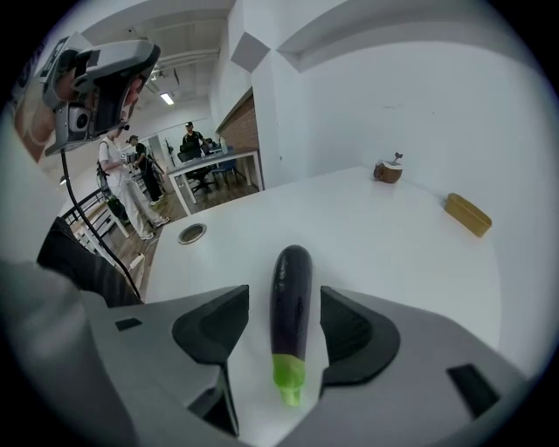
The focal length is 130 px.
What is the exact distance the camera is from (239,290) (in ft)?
0.279

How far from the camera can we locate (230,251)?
20.9 cm

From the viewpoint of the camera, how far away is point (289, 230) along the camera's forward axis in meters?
0.241

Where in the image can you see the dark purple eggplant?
(292,306)

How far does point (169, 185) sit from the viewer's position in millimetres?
3344

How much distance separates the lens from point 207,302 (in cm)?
6.0

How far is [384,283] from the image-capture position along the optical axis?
13.9 cm

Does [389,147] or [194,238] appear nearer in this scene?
[194,238]

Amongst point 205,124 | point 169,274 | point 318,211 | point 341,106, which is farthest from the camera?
point 205,124

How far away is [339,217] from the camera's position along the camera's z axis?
0.261 metres

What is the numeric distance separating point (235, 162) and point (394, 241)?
3071mm

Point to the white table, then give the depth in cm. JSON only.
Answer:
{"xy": [376, 236], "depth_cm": 20.9}

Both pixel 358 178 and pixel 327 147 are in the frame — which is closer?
pixel 358 178

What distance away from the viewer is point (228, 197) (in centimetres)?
235.3

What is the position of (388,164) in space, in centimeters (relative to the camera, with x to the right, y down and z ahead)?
(37.1, -19.8, 36.0)

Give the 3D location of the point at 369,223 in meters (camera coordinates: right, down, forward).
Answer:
(0.182, 0.003, 0.240)

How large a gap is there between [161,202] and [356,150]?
4153 millimetres

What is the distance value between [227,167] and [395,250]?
290.6cm

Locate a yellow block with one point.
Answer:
(468, 215)

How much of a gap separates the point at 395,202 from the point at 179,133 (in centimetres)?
731.2
